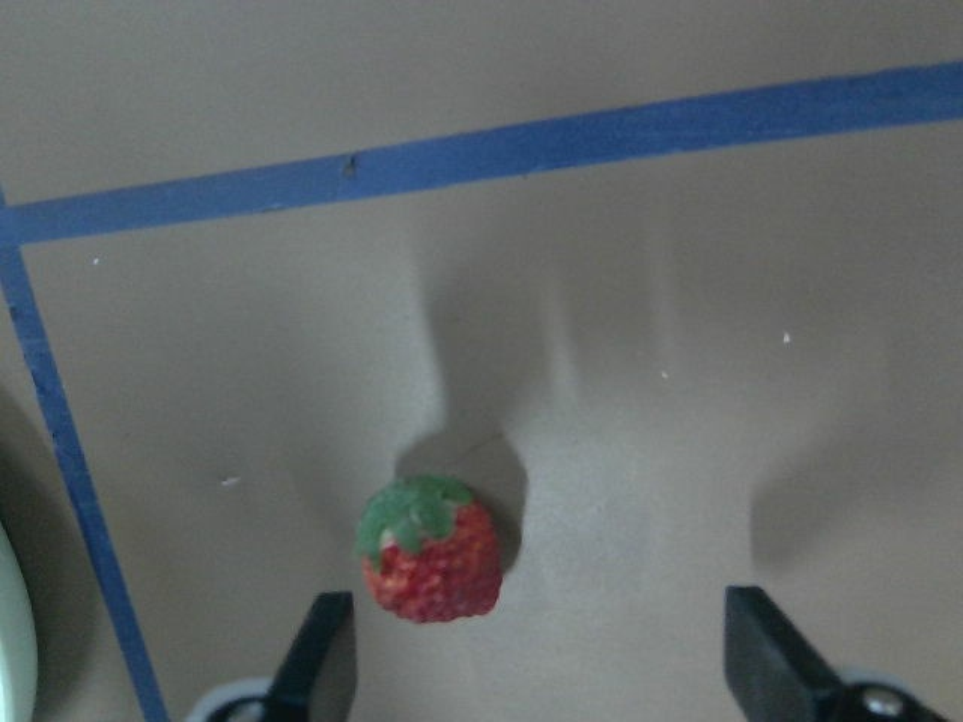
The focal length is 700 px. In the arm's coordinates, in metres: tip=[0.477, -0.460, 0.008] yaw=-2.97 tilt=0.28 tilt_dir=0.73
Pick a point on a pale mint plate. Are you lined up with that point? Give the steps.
Pale mint plate: at (18, 640)
Spot straight below the gripper: (544, 585)
Error right in the image ~ -0.142 m
Error up in the image ~ -0.022 m
Image right, in the arm's axes = (cos(yaw), sin(yaw)) = (cos(-2.97), sin(-2.97)) = (-0.985, -0.171)
Image up, in the arm's axes = (-sin(yaw), cos(yaw)) = (0.171, -0.985)
Move = error right * image right + error up * image up = -0.142 * (-0.985, -0.171) + (-0.022) * (0.171, -0.985) = (0.136, 0.046) m
Target = tip + move = (0.477, -0.460) + (0.136, 0.046) = (0.613, -0.414) m
Length of the move = sqrt(0.136**2 + 0.046**2) = 0.144 m
Lined up (within 0.02 m)? 0.144 >= 0.02, so no
